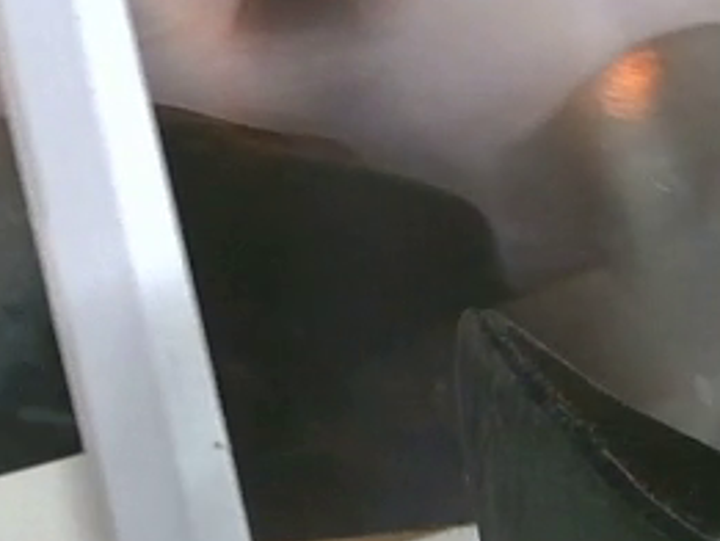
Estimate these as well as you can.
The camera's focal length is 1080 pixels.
In this image, the depth of pixel x=401, y=368 is roughly 0.25 meters.
Pixel x=293, y=274 has a depth from the camera of 0.25 meters.
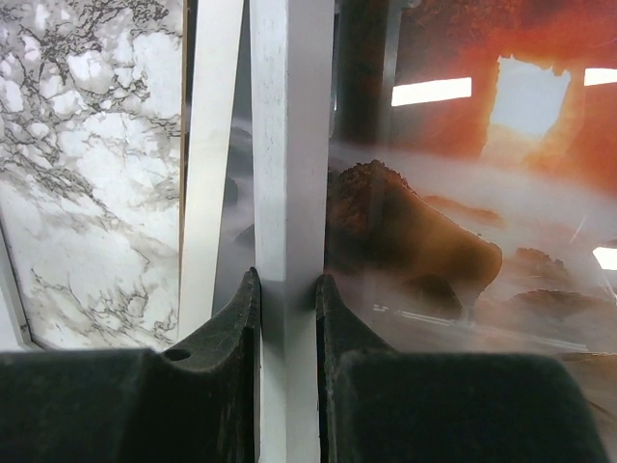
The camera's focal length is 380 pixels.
In this image, the depth of pixel x=63, y=359 is roughly 0.03 meters.
Pixel x=18, y=297 has a depth from the camera of 0.35 meters.
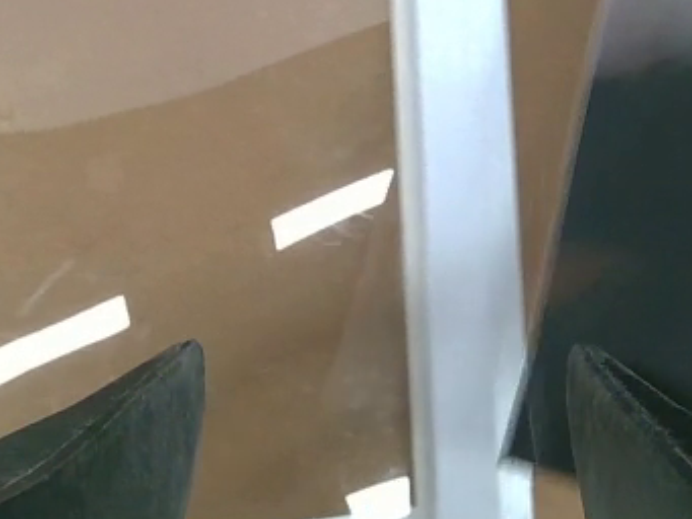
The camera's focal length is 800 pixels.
In this image, the depth of pixel x=183, y=284 is roughly 0.23 meters.
Pixel x=311, y=313 has a depth from the camera of 0.24 meters.
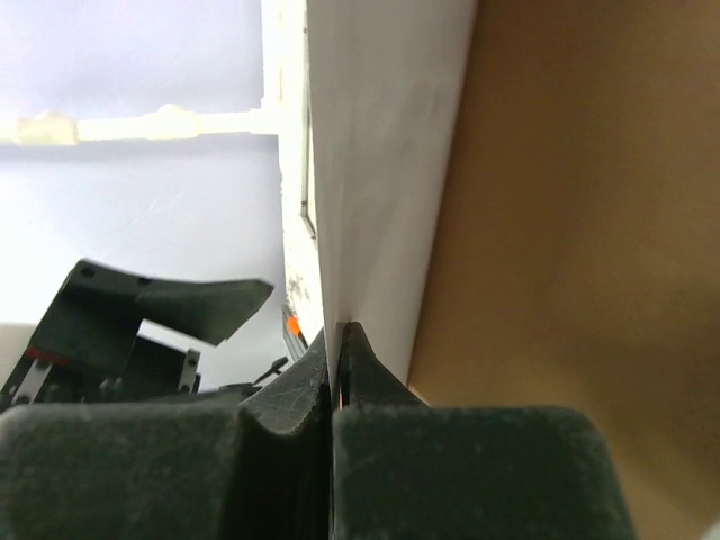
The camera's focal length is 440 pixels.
In this image, the depth of pixel x=414, y=378 is roughly 0.27 meters.
Pixel x=214, y=306 has a depth from the camera of 0.27 meters.
